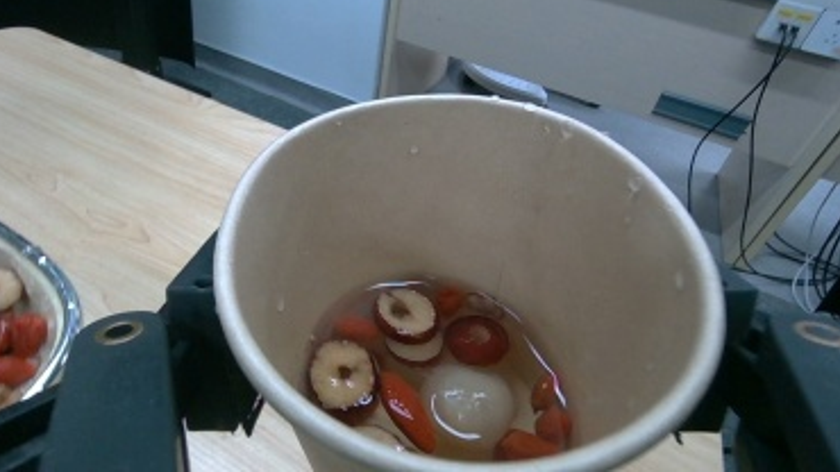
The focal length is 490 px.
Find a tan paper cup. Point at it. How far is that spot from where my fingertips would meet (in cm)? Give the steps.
Where the fingertips would meet: at (432, 237), depth ≈ 11.2 cm
Tan paper cup: at (459, 187), depth ≈ 11.6 cm
Forward = object depth - fingertip depth = 11.6 - 11.2 = 0.4 cm
Right of the fingertips ≈ 0.7 cm
Down from the fingertips ≈ -1.1 cm
Total distance = √(forward² + right² + down²) = √(0.4² + 0.7² + (-1.1)²) = 1.4 cm
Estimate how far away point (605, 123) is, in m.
1.997
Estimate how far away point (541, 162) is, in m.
0.100
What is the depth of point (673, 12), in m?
1.160
